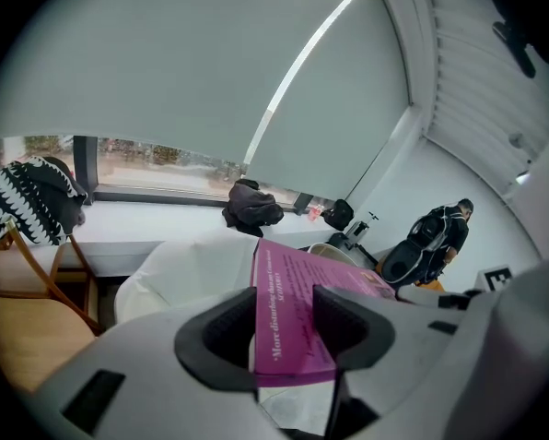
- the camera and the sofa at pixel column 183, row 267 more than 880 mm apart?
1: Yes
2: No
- 2
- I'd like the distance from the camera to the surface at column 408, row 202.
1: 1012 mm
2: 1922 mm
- 2
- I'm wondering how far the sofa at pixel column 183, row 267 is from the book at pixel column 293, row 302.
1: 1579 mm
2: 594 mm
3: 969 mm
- 2
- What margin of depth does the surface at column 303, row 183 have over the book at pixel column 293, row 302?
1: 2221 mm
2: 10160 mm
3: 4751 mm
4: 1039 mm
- 4
